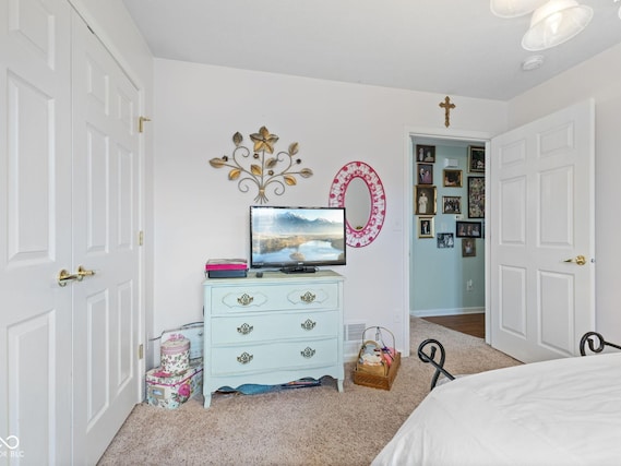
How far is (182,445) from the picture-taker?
1.59 meters

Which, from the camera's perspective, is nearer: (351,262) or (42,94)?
(42,94)

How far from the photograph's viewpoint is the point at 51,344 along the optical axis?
3.72ft

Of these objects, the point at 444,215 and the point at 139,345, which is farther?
the point at 444,215

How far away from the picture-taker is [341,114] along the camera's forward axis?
258 cm

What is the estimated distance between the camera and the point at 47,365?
1.11m

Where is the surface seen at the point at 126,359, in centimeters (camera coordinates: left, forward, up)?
(107, 179, -74)

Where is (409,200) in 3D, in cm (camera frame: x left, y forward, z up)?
(-91, 270, 30)

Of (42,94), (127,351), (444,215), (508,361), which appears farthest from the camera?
(444,215)

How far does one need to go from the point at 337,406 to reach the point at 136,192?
188 cm

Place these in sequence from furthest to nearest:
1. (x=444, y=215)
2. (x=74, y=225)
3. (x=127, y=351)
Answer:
(x=444, y=215) > (x=127, y=351) > (x=74, y=225)

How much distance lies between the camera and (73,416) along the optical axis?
1267mm

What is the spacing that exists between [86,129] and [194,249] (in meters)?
1.15

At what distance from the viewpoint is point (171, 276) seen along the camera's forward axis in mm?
2326

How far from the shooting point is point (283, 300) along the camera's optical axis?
2.02 m

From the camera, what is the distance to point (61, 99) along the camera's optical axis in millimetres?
1190

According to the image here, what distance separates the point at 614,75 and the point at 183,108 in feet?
10.2

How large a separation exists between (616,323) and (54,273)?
10.4ft

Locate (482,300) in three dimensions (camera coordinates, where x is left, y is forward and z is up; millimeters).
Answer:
(-2508, 4222, -981)

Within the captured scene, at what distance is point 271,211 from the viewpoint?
2.22 metres

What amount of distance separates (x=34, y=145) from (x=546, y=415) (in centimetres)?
170

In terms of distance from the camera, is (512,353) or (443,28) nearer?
(443,28)

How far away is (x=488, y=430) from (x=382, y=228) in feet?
6.84
